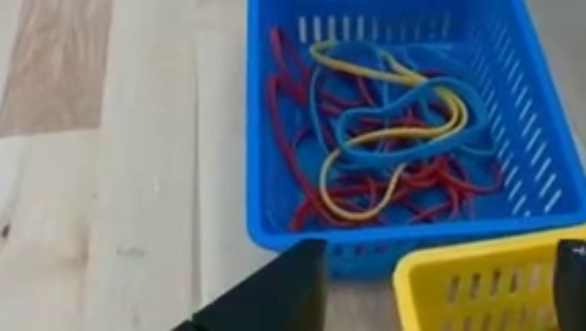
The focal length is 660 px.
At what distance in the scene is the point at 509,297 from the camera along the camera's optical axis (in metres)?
0.215

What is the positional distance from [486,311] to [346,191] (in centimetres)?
8.5

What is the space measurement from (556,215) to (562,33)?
0.533ft

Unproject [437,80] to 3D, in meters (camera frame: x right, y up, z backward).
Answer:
(0.068, 0.040, -0.304)

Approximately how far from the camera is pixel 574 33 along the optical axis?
0.334 metres

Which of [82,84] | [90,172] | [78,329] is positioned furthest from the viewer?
[82,84]

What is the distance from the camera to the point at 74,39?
13.67 inches

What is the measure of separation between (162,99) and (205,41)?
0.041m

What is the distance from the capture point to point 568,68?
31.9 cm

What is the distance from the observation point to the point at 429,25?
1.060ft

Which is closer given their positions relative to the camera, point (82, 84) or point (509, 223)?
point (509, 223)

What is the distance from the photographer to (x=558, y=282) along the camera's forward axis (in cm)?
9.9

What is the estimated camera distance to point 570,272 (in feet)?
0.305

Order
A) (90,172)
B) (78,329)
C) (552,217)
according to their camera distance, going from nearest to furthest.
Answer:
(552,217) → (78,329) → (90,172)

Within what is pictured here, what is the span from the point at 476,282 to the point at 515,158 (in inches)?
2.90

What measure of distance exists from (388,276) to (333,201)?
41mm

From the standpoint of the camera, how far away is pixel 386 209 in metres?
0.277

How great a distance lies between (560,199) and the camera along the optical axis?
0.724ft

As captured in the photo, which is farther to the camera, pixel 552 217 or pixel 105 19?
pixel 105 19

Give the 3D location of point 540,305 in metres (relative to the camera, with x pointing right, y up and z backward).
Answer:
(0.085, -0.048, -0.220)

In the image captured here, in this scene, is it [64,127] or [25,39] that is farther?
[25,39]

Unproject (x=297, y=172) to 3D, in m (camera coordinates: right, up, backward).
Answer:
(0.003, -0.003, -0.284)

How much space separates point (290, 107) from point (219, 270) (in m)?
0.084
